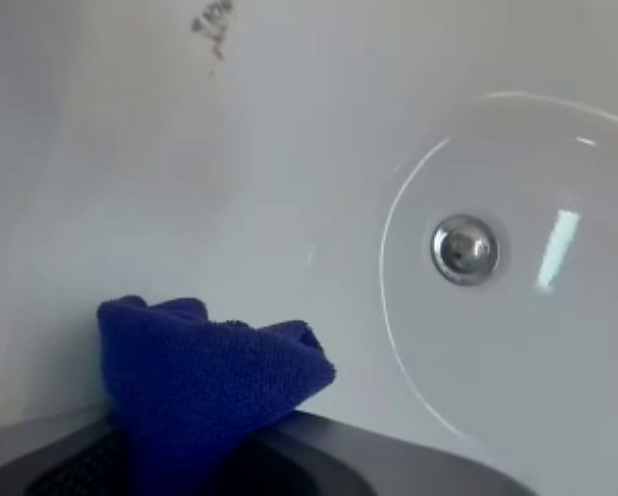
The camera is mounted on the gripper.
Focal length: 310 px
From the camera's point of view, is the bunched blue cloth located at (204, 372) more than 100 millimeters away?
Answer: no
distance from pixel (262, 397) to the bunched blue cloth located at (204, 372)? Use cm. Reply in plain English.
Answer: The bunched blue cloth located at (204, 372) lies at a distance from pixel (262, 397) of about 1.7 centimeters.
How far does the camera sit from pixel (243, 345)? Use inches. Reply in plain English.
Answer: Looking through the camera, pixel (243, 345) is about 3.2 inches away.
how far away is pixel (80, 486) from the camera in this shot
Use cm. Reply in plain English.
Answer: The camera sees pixel (80, 486) at a depth of 4.9 centimeters.
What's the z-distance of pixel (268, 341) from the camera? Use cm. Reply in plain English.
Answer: From the viewpoint of this photo, pixel (268, 341) is 8.7 centimeters away.
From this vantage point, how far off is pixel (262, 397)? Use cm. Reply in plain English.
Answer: From the lens, pixel (262, 397) is about 7.9 centimeters away.
